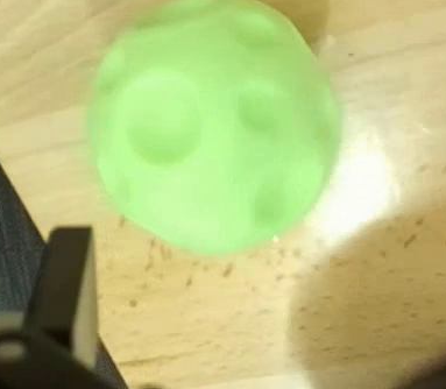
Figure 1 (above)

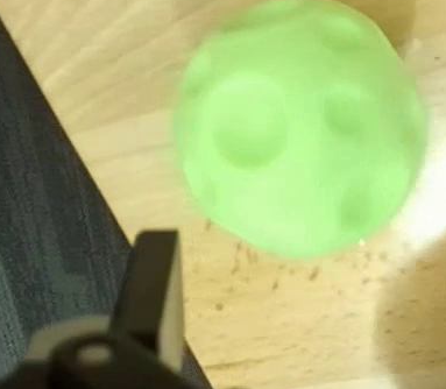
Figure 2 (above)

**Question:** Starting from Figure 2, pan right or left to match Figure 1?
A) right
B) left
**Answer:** A) right

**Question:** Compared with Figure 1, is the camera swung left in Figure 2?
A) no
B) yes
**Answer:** B) yes

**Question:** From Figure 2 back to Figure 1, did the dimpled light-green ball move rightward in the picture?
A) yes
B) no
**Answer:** B) no

